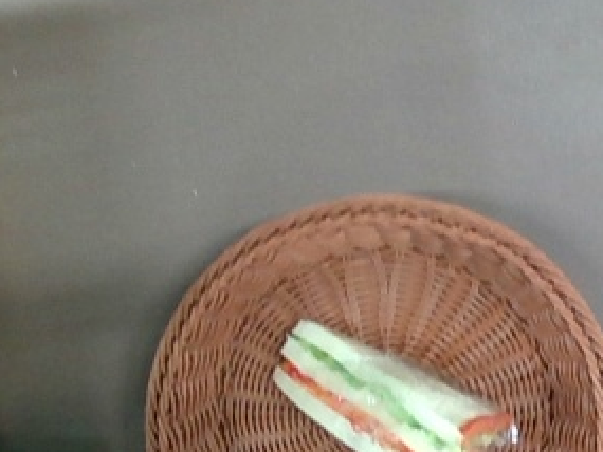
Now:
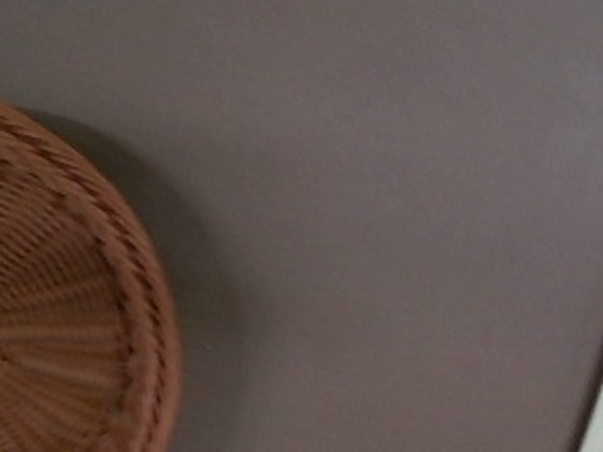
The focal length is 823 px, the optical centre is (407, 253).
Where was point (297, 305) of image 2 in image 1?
out of view
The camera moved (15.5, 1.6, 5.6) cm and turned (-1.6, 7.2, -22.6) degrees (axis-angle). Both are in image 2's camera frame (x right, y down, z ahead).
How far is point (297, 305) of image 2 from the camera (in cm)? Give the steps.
Same point in image 1: out of view, so can't triangulate
Estimated depth ≈ 50.3 cm
